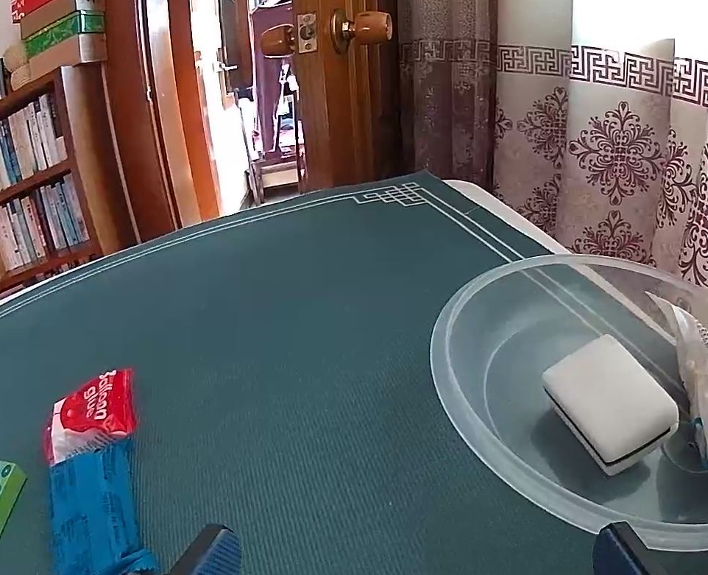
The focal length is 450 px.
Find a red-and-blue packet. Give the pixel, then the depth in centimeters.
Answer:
[89,470], 19.2 centimeters

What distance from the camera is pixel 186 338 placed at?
0.320m

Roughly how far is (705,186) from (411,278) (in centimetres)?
26.4

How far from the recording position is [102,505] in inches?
6.82

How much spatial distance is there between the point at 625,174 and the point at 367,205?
1.133ft

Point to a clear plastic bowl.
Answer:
(469, 410)

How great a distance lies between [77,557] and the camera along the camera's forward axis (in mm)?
151

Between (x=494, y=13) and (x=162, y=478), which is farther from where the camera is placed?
(x=494, y=13)

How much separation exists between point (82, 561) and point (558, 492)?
20.5 centimetres

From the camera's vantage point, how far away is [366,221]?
46.3cm

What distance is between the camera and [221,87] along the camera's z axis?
2.626 m

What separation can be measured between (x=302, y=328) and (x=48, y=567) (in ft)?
0.730

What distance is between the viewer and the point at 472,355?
247 mm

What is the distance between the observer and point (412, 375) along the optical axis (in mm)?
257

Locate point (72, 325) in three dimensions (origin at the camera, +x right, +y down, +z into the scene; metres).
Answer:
(-0.267, 0.018, 0.371)

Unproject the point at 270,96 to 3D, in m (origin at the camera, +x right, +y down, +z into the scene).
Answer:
(-0.506, -1.130, 2.468)

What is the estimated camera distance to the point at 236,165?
297.1 cm

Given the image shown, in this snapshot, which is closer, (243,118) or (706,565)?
(706,565)

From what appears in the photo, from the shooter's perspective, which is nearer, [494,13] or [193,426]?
[193,426]
